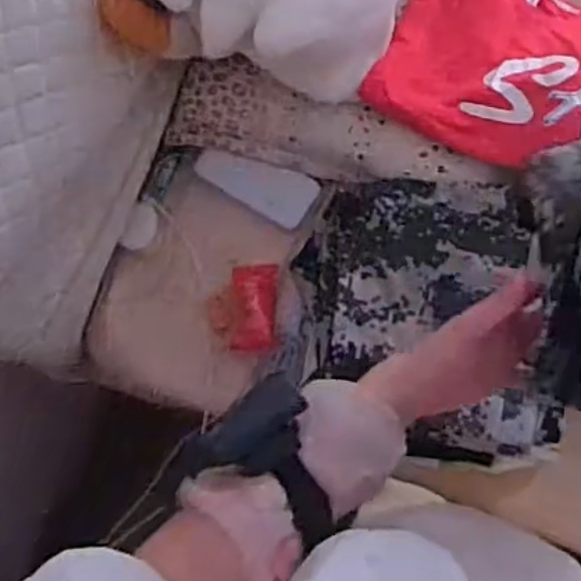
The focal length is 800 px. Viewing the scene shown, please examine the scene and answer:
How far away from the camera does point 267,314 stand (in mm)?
999

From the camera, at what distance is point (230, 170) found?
3.377 feet

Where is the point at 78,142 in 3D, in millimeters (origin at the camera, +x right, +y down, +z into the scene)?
(-224, -163, 892)

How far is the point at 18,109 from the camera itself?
808mm

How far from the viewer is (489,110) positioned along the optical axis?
0.916 metres

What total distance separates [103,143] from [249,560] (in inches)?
22.25

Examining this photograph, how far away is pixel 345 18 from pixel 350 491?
0.498 m

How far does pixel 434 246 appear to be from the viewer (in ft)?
3.038

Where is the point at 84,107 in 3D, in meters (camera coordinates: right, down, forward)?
(-0.217, -0.199, 0.880)

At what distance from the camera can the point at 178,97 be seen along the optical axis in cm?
101.9

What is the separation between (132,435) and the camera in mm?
1183

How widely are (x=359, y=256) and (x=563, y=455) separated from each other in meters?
0.325

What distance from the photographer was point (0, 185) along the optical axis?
0.825 metres

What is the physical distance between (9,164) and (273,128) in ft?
1.016

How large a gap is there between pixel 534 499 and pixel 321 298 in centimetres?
33.2

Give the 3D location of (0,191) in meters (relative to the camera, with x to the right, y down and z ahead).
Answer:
(-0.277, -0.102, 0.828)

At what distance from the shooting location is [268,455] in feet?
1.770

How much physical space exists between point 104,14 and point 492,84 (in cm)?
44.0
